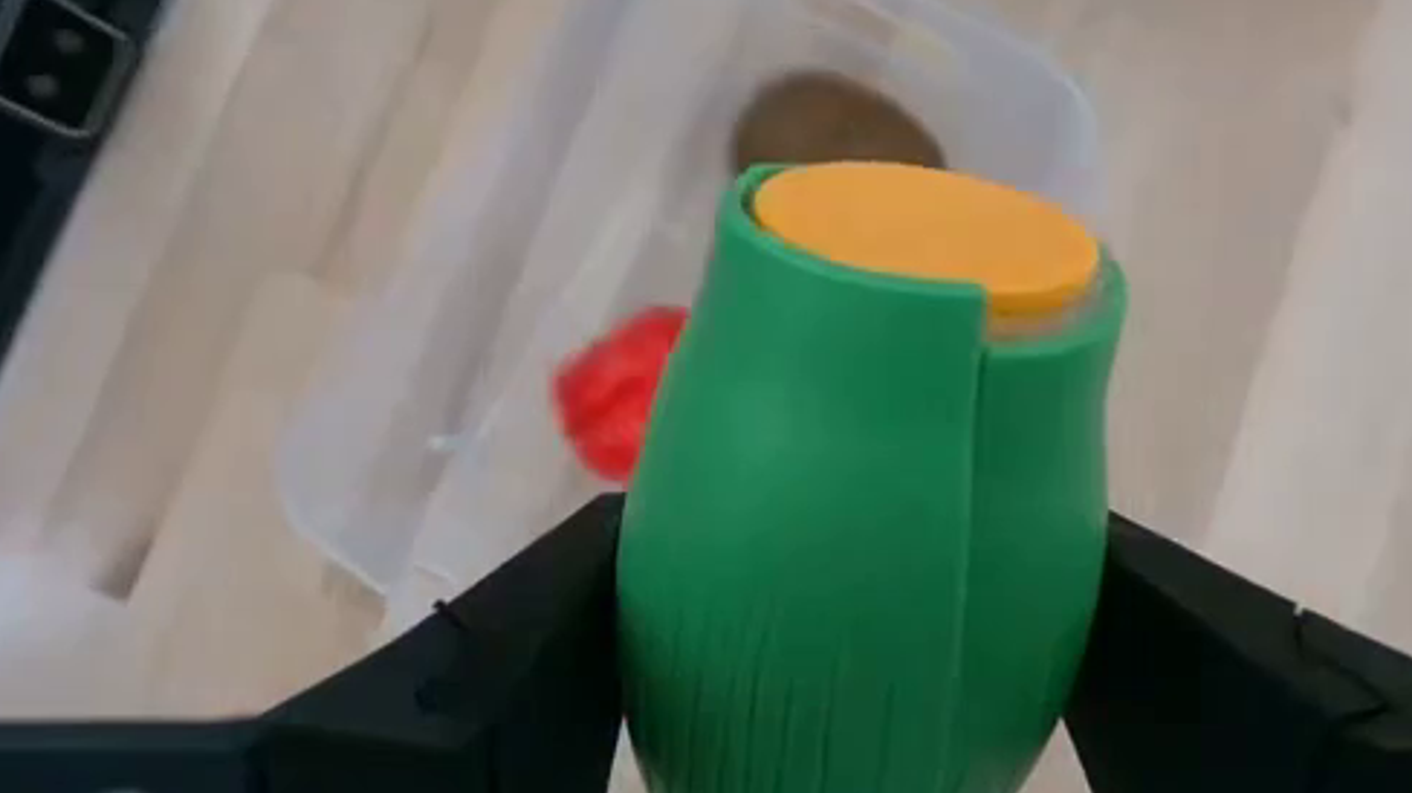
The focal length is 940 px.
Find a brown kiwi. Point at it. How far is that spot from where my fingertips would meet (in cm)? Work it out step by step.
Where the fingertips would meet: at (834, 525), depth ≈ 10.9 cm
Brown kiwi: at (817, 117), depth ≈ 26.4 cm
Ahead = object depth - fingertip depth = 26.4 - 10.9 = 15.5 cm
Right of the fingertips ≈ 1.0 cm
Down from the fingertips ≈ -8.9 cm
Straight-line distance = √(ahead² + right² + down²) = √(15.5² + 1.0² + (-8.9)²) = 17.9 cm
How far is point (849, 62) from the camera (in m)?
0.313
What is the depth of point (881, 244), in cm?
6.9
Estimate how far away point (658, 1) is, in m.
0.328
